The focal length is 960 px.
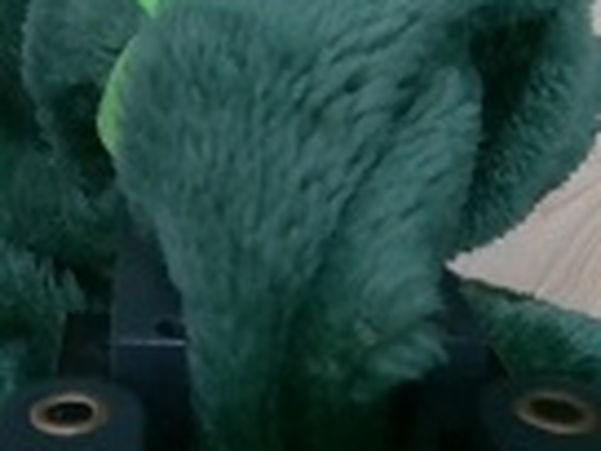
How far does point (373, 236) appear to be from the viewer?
80mm

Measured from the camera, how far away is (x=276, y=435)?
0.08m

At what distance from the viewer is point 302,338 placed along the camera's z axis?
0.08 metres

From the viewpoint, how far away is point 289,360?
0.08 meters

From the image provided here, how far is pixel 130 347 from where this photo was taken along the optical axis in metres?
0.08

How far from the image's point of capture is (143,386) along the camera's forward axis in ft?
0.26

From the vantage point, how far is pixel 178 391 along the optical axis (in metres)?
0.08

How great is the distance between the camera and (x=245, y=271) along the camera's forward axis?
0.258ft

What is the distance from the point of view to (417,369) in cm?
8.1
